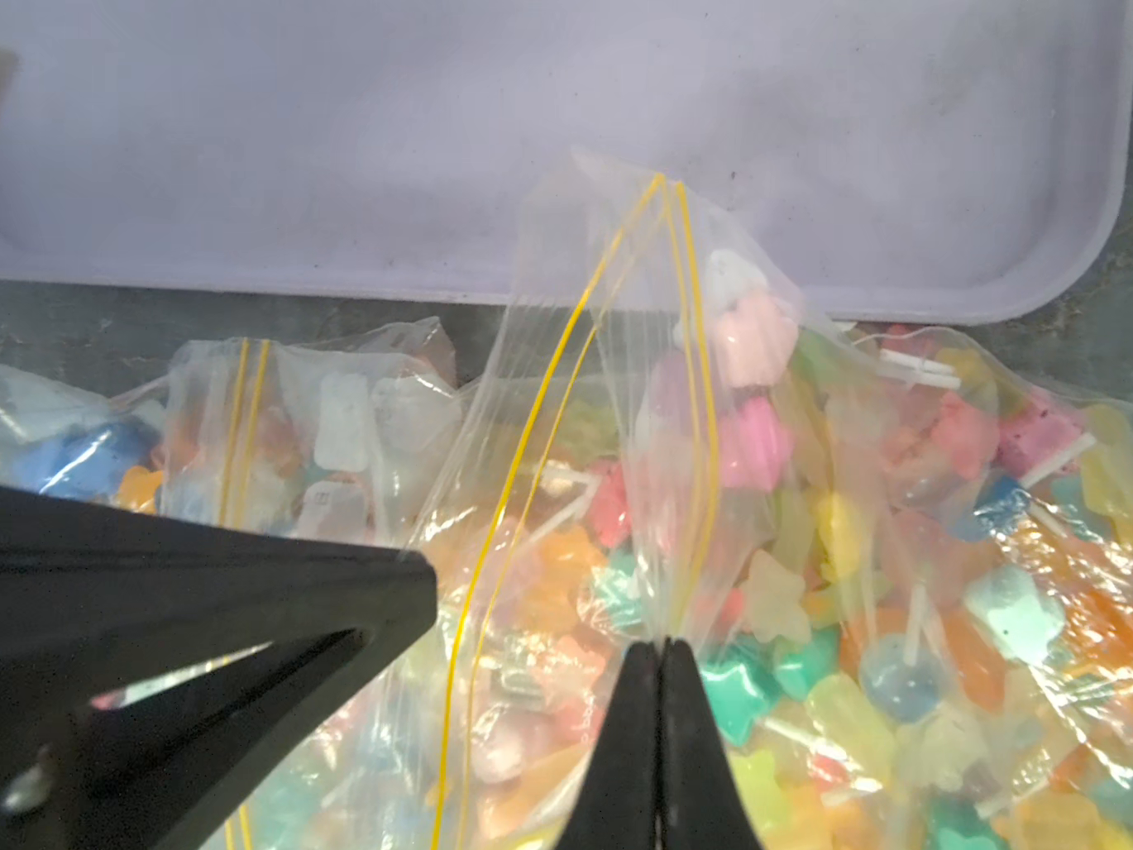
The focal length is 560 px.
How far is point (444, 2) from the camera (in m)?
0.177
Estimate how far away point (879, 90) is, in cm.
15.8
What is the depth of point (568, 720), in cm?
16.0
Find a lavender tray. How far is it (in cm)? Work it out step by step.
Position in the image: (456, 52)
Edge pixels: (3, 102), (1132, 102)
Apparent size = 1132 - 3 = 1129 px
True size: about 37.2 cm
Depth = focal length * true size / apparent size = 560 * 37.2 / 1129 = 18.5 cm
